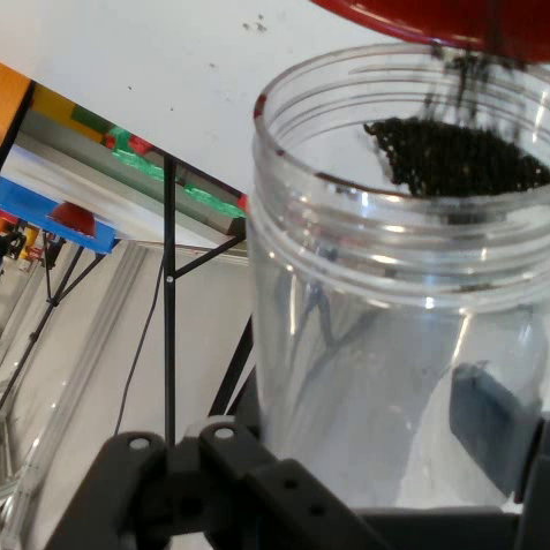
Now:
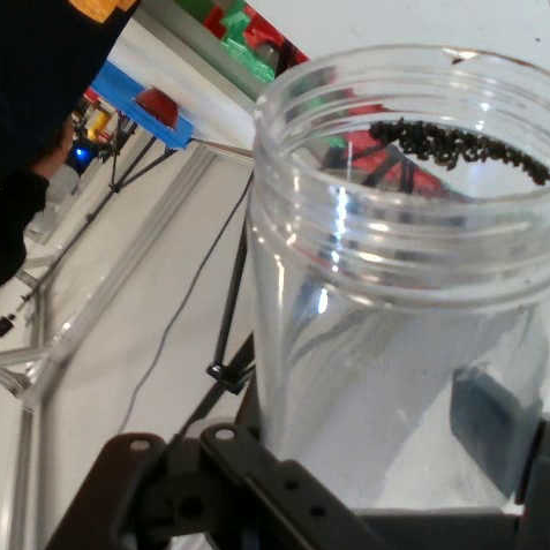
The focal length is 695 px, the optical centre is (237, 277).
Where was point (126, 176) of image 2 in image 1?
[63, 288]
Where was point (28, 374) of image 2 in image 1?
[1, 513]
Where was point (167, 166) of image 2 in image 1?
[102, 269]
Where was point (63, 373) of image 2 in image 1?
[37, 503]
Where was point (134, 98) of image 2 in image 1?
[48, 215]
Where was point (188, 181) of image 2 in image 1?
[126, 279]
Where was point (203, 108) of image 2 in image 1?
[116, 213]
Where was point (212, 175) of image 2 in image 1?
[148, 269]
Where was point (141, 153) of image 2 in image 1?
[72, 263]
